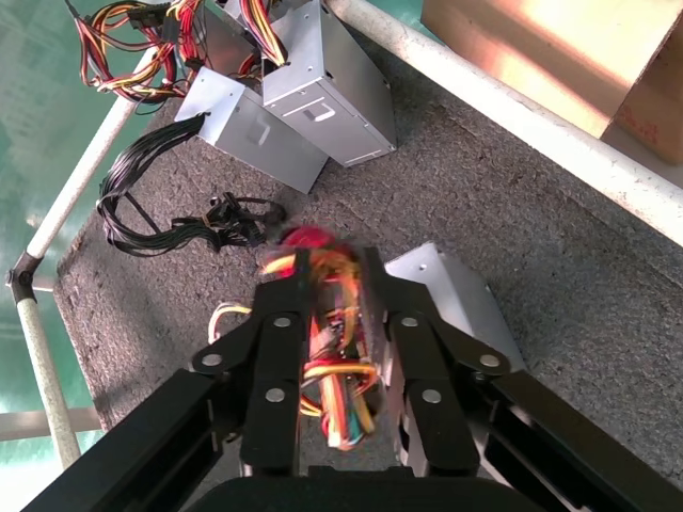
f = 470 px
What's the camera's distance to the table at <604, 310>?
Close to 0.381 m.
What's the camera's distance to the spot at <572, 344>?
Close to 0.387 m.
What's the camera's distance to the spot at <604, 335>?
Close to 0.377 m.
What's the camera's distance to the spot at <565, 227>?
Close to 0.408 m.
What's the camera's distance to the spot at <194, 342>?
Close to 0.620 m.
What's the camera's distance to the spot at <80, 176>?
Close to 0.752 m.
